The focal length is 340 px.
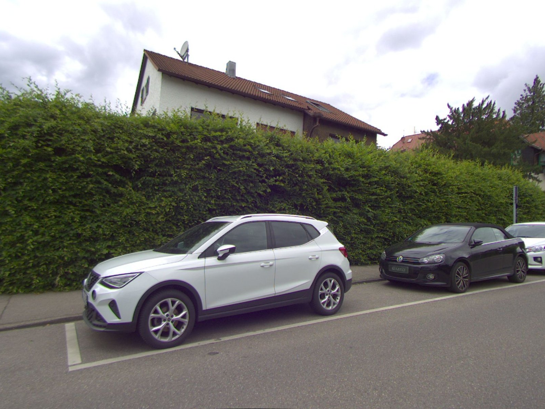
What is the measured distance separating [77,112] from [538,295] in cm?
1024

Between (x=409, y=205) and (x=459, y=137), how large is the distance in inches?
1015

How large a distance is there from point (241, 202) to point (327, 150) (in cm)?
403

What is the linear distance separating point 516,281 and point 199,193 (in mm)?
7853

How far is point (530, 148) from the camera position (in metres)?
40.6

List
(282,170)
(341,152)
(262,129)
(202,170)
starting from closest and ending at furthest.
(202,170) → (282,170) → (262,129) → (341,152)

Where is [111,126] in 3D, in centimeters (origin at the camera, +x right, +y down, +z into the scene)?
(-369, -172, 752)

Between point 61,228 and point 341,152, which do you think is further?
point 341,152

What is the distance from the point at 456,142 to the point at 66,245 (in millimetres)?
34480

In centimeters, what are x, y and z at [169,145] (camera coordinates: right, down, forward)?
(-250, -136, 800)

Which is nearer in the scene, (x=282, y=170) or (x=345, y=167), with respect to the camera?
(x=282, y=170)

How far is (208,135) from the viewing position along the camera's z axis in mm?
8569

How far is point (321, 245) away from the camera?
536cm

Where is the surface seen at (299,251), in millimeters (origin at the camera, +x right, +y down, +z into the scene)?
(404, 672, 5012)

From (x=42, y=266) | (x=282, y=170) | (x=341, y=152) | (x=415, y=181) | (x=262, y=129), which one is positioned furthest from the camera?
(x=415, y=181)

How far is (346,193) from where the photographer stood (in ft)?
34.7

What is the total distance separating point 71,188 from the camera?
6947 millimetres

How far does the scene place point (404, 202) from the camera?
12169 millimetres

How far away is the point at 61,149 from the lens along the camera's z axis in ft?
23.5

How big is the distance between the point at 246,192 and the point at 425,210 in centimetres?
766

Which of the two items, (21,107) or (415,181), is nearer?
(21,107)

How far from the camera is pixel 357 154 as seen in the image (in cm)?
1145

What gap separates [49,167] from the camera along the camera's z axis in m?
6.87
